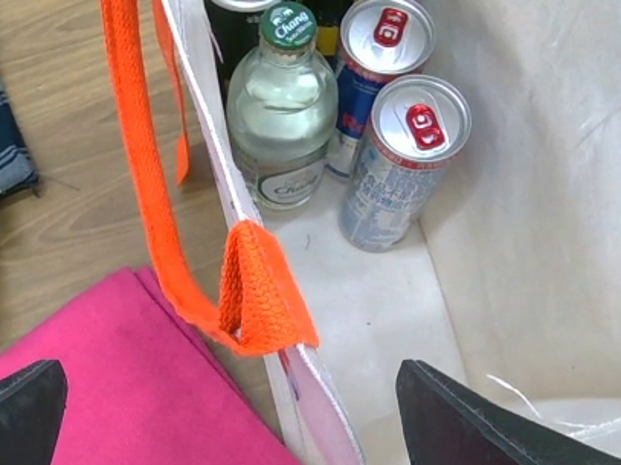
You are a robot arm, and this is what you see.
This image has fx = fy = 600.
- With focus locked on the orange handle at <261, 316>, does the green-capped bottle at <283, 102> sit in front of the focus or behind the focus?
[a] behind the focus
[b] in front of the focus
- [a] behind the focus
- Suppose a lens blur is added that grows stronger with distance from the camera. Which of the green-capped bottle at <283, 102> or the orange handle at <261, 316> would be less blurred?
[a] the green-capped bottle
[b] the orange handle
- [b] the orange handle
